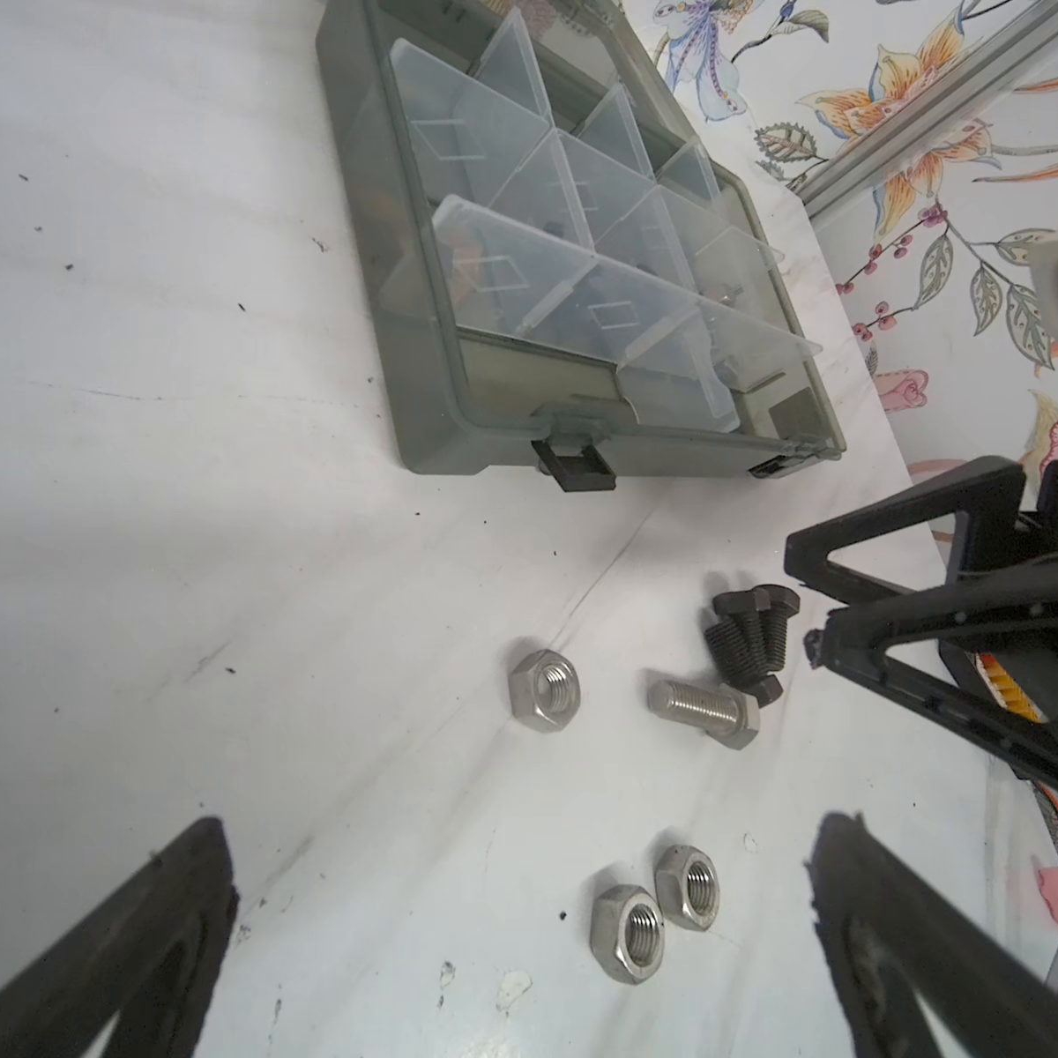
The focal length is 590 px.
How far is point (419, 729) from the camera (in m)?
0.186
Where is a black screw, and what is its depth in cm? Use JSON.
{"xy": [777, 607], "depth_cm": 31.0}
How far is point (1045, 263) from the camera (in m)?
0.161
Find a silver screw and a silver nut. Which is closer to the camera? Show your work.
Silver screw: at (724, 714), depth ≈ 25.9 cm
Silver nut: at (624, 912), depth ≈ 19.8 cm
Depths: 19.8 < 25.9
Closer to the camera: silver nut
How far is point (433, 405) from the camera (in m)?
0.188
